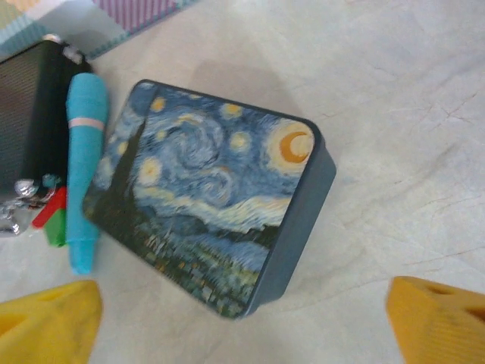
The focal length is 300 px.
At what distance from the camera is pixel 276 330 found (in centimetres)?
23.2

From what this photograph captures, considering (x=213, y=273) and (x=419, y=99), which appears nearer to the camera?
(x=213, y=273)

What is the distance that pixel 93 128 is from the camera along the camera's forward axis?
34.2 centimetres

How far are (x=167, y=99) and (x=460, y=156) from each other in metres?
0.217

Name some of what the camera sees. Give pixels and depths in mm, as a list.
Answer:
- painted tin (220, 197): 193 mm

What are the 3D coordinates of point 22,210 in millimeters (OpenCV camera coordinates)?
(-294, 37, 401)

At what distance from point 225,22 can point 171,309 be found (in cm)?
30.5

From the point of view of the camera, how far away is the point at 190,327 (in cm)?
26.4

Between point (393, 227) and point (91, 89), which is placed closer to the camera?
point (393, 227)

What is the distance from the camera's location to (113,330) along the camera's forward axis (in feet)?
0.989

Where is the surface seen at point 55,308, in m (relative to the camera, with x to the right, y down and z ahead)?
(-0.046, 0.031, 0.074)

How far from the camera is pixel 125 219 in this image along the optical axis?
226mm

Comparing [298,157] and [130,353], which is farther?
[130,353]

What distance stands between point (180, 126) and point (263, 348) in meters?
0.184

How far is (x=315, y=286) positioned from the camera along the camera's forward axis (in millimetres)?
226

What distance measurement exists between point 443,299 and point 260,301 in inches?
4.87

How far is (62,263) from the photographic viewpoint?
358 mm

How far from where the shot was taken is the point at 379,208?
0.219 m
